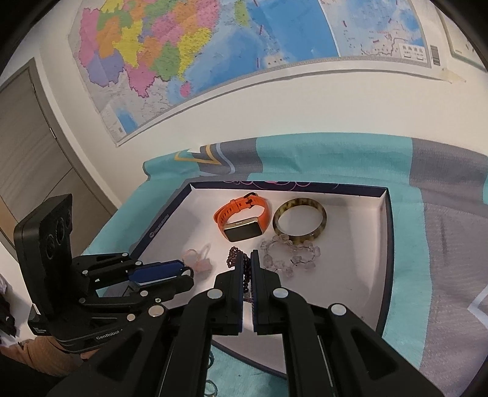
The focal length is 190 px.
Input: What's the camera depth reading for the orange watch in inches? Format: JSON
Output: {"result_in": 8.1}
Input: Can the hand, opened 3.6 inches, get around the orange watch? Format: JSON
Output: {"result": true}
